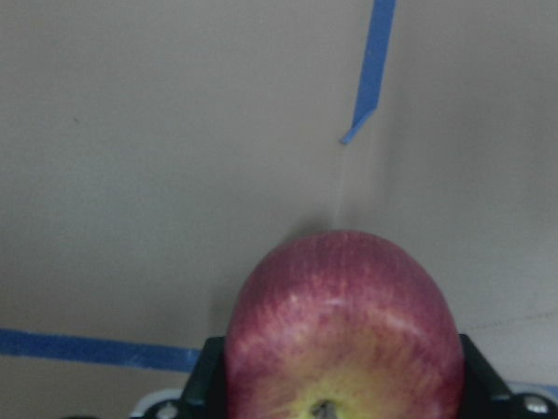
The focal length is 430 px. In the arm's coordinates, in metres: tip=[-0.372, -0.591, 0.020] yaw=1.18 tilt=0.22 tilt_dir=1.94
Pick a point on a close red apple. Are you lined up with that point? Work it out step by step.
Close red apple: at (342, 334)
Going straight down, the gripper lands at: (334, 351)
Offset right in the image: about -0.004 m
Offset up in the image: about 0.016 m
Image right, in the arm's axes = (cos(yaw), sin(yaw)) = (cos(1.18), sin(1.18)) = (0.381, 0.925)
Image up, in the arm's axes = (-sin(yaw), cos(yaw)) = (-0.925, 0.381)
Move = offset right * image right + offset up * image up = -0.004 * (0.381, 0.925) + 0.016 * (-0.925, 0.381) = (-0.016, 0.002) m
Target = tip + move = (-0.372, -0.591) + (-0.016, 0.002) = (-0.388, -0.589) m
Distance to move = sqrt((-0.016)^2 + 0.002^2) = 0.016 m
Lined up (within 0.02 m)? 0.016 < 0.02, so yes
